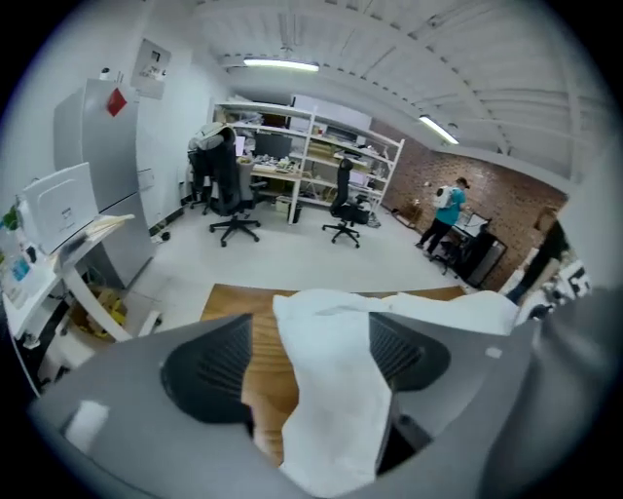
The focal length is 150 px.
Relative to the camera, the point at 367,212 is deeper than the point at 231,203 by 61.3 cm.
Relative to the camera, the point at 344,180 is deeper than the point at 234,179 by 57.7 cm.
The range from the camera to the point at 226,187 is 97.8 cm.
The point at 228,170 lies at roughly 91.1 cm from the camera.
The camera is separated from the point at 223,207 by 104.4 cm.
